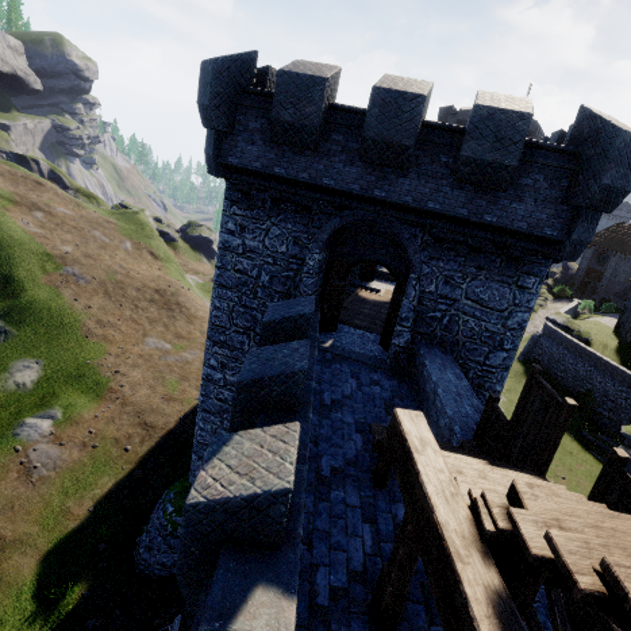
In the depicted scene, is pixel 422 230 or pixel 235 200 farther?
pixel 235 200

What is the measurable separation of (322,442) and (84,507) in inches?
589

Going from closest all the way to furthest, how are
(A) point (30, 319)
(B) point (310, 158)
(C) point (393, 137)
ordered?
(C) point (393, 137) < (B) point (310, 158) < (A) point (30, 319)

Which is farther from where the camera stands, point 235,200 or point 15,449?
point 15,449

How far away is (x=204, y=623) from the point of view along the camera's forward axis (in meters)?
4.60

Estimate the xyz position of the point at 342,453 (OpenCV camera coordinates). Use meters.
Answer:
(0.57, 2.87, 9.17)

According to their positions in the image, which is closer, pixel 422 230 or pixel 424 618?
pixel 424 618

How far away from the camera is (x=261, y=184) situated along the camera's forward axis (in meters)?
12.7

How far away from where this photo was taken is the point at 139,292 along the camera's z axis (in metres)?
35.7

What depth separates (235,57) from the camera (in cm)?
1161

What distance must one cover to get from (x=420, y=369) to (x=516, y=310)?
3.17m

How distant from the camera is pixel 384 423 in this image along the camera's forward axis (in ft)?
34.4

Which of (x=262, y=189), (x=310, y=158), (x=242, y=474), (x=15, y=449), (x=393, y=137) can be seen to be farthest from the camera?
(x=15, y=449)

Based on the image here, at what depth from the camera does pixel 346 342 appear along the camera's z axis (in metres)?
14.4

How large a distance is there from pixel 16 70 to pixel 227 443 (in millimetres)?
93861

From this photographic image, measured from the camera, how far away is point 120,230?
43.8 metres

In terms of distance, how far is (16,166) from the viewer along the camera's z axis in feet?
153

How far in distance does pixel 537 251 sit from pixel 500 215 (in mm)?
1379

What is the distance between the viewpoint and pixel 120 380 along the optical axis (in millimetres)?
26710

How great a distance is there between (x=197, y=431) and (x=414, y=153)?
12.5m

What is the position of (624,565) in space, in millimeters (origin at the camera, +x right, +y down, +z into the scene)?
(1299, 1045, 1835)

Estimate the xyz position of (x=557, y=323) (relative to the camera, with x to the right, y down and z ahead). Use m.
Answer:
(21.60, 0.66, 38.24)

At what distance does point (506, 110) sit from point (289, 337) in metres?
7.48
